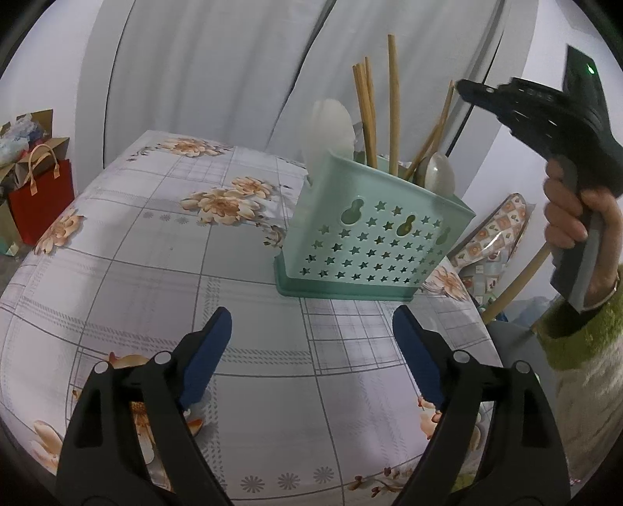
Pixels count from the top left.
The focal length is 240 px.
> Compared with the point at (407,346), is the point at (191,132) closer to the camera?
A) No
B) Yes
A
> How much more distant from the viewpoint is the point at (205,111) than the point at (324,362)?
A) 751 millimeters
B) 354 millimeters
A
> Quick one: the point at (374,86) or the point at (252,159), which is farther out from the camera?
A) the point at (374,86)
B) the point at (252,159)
A
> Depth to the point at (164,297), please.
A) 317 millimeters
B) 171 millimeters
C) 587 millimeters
B
